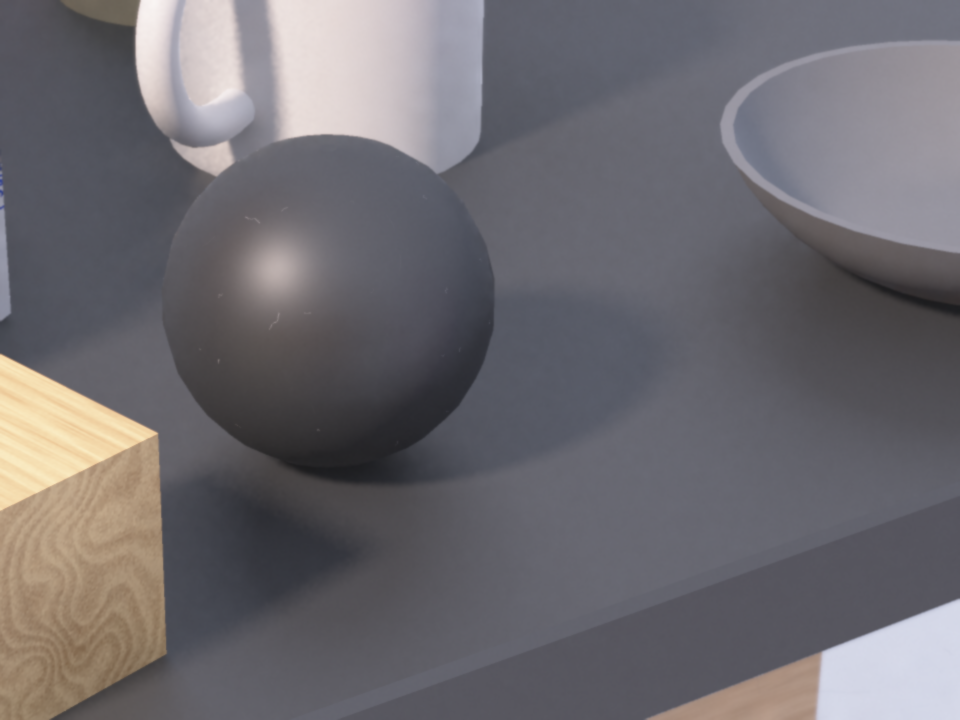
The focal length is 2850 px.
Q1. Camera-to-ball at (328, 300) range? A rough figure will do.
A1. About 54 cm.

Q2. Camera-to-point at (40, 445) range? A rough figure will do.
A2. About 49 cm.

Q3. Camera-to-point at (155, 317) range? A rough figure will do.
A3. About 64 cm.

